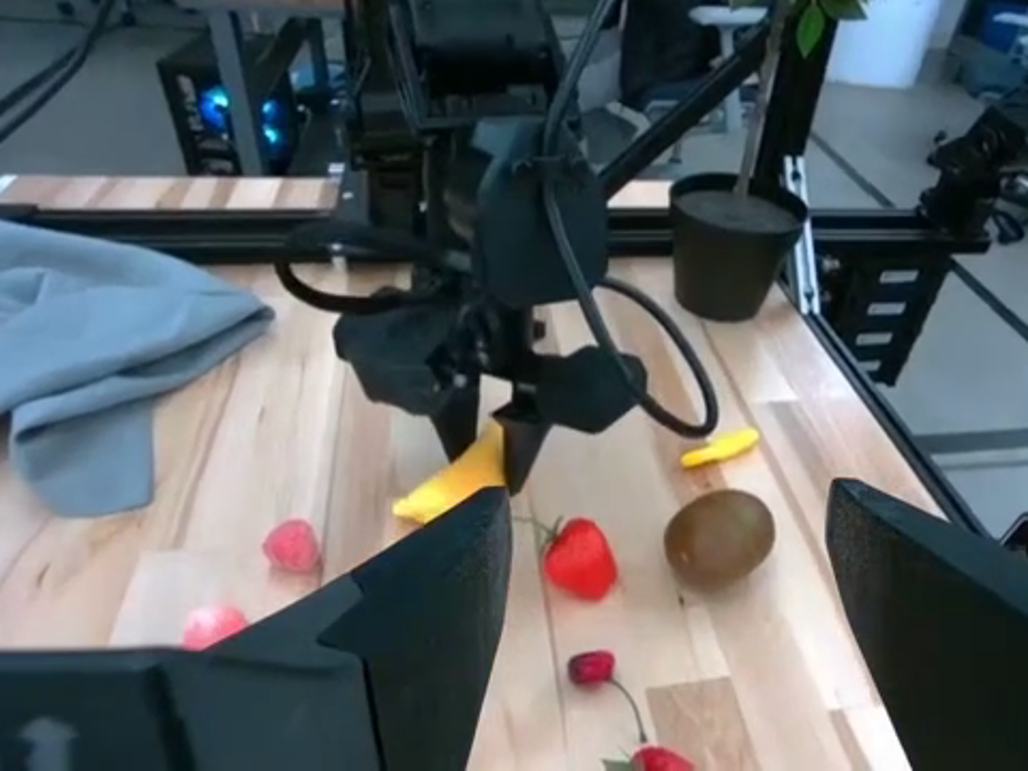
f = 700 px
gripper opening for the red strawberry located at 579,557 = 4.2 centimetres.
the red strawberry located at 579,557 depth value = 38.0 centimetres.
